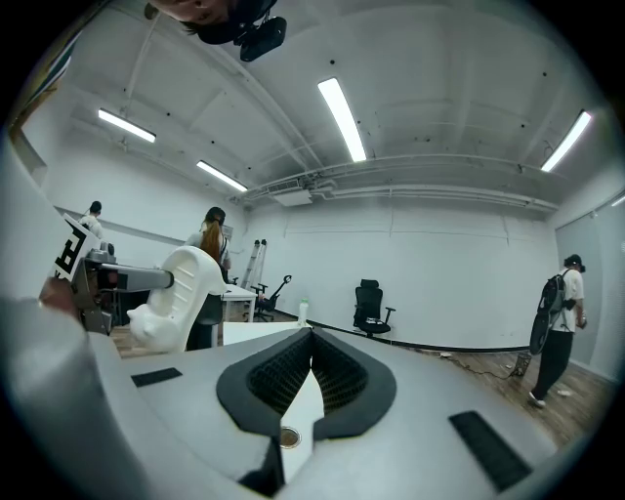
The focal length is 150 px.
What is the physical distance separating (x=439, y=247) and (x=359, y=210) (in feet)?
5.812

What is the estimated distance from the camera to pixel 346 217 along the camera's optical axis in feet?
10.493

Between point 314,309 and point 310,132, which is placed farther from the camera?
point 314,309

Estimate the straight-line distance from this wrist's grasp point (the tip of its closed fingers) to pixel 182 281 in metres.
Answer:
0.190

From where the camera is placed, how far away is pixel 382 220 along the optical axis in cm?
281.8

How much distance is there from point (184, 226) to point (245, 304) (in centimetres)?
264.9

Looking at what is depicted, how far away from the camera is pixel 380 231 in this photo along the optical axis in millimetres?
2798

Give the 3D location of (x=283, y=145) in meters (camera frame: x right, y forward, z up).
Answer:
(-0.517, 2.268, 1.956)

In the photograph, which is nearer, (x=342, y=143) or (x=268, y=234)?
(x=342, y=143)

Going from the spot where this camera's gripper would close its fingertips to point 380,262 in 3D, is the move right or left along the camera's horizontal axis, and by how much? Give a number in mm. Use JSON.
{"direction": "right", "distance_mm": 1316}

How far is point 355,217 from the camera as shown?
3094 millimetres

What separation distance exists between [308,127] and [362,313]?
135.43 inches

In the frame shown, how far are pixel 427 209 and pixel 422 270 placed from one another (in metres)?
1.223

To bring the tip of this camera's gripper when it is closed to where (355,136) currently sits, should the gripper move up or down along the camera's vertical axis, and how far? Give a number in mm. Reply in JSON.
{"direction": "up", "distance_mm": 1486}

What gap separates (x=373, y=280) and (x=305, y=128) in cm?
303.2

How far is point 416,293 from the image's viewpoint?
90.36 inches

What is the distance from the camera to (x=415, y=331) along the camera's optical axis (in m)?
2.171

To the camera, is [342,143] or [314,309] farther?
[314,309]

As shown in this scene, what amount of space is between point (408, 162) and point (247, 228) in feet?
15.778

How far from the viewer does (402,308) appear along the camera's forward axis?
2.363 m

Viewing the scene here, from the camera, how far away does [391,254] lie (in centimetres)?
263.0

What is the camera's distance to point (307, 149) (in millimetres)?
2612

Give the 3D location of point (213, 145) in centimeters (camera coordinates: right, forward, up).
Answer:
(-206.6, 231.4, 227.6)

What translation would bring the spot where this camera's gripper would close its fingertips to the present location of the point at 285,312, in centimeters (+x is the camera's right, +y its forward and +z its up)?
(-65.9, 337.3, -140.4)

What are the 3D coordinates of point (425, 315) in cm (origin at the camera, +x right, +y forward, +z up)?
(201.0, 214.8, -110.3)
